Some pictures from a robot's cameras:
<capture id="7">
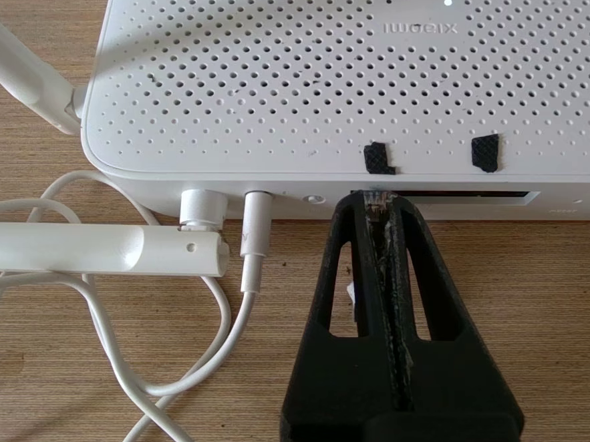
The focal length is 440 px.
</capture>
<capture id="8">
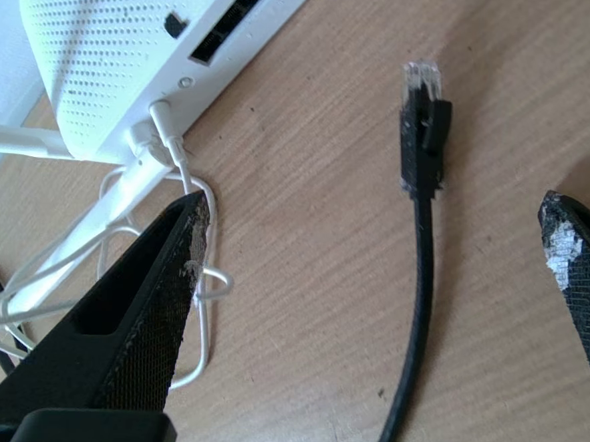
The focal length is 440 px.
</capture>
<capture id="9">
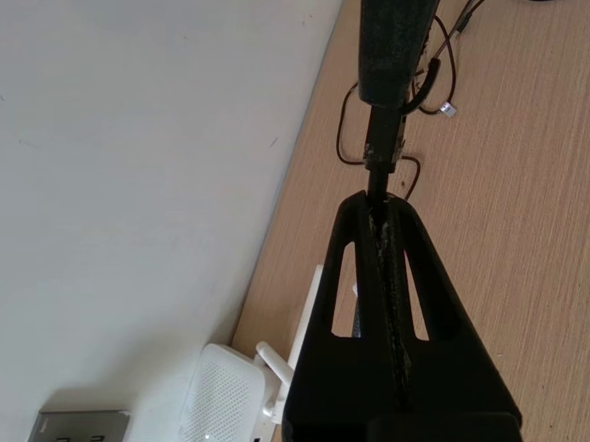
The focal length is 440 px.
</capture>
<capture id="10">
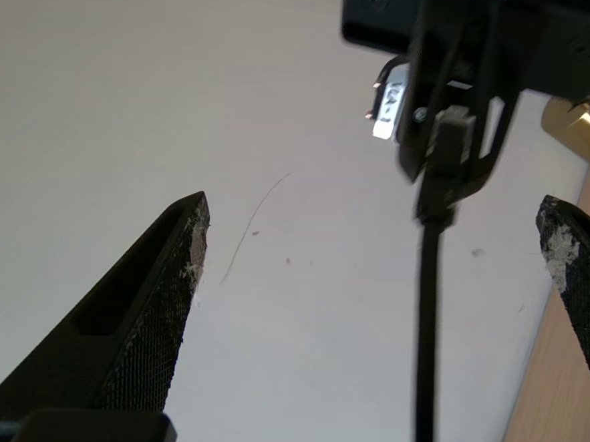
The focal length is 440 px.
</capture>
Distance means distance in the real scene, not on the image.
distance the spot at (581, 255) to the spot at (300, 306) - 38.9cm.
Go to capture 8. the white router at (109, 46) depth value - 19.2cm.
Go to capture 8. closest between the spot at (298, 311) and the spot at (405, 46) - The spot at (405, 46).
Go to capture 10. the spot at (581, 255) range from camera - 9.7cm.
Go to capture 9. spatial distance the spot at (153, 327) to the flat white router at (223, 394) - 10.4cm.
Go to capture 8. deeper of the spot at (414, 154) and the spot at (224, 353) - The spot at (224, 353).
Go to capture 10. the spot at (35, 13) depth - 50.2cm.
